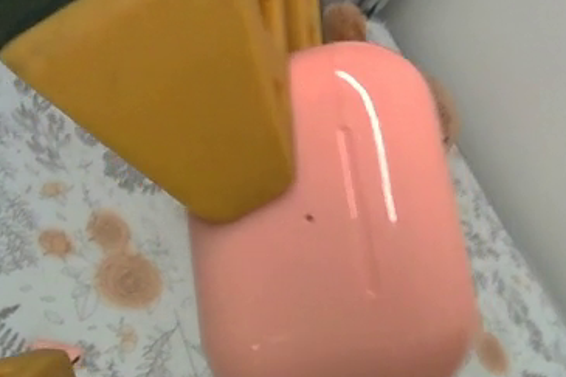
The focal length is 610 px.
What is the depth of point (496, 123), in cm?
81.1
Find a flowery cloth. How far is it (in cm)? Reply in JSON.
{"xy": [2, 231], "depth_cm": 40.6}
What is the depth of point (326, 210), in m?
0.093
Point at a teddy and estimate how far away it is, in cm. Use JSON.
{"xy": [346, 25], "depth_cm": 58.3}
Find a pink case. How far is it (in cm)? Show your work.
Position in the image: (335, 297)
Opposite edges: (192, 251), (456, 209)
Span in pixels = sqrt((456 - 192)^2 + (251 - 209)^2) = 267 px
Physical span ≈ 4.3 cm
Distance = focal length * physical span / span in pixels = 610 * 4.3 / 267 = 9.8 cm
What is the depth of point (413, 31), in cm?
93.5
